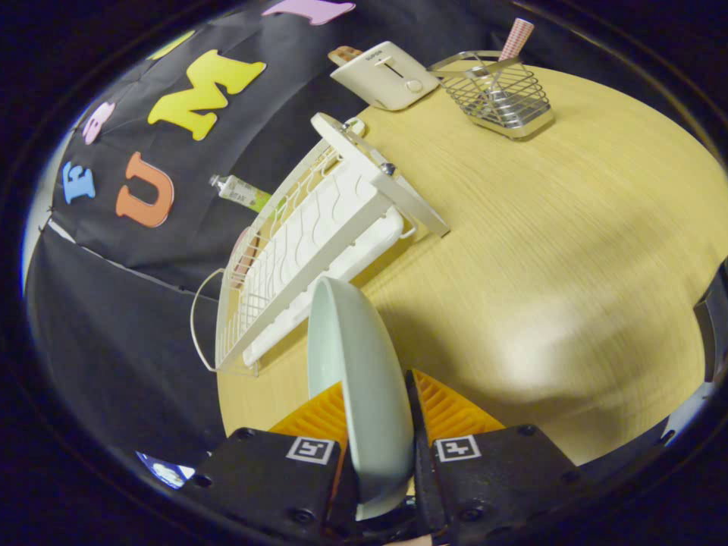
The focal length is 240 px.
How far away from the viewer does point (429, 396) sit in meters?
0.101

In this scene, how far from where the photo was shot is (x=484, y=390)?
0.388 ft

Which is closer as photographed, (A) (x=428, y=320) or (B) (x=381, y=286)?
(A) (x=428, y=320)

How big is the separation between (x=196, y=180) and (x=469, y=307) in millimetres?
897

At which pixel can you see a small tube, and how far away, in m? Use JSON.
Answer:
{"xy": [241, 192], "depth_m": 0.487}

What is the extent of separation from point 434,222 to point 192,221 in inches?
36.91

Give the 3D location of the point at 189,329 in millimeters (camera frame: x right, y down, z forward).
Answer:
(-773, 271, 837)

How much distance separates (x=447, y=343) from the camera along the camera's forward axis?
152 mm

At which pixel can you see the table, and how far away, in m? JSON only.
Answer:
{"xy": [577, 249], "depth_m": 0.112}

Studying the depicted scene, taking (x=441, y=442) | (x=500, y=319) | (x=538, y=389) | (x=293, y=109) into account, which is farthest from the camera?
(x=293, y=109)

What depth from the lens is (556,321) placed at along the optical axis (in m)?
0.106

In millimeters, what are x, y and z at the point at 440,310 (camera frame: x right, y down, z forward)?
(54, 31, 167)

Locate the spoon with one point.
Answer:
(516, 39)

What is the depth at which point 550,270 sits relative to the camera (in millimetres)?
122

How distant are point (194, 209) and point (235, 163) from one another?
0.869 ft

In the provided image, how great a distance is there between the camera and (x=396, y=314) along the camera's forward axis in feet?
0.635

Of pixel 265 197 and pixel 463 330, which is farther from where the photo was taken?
pixel 265 197

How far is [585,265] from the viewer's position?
104 millimetres

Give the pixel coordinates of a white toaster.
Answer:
(386, 73)

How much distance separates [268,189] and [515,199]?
2.568 ft

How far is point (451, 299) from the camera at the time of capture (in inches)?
6.50

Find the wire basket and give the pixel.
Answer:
[502, 95]

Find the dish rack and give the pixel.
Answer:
(309, 235)
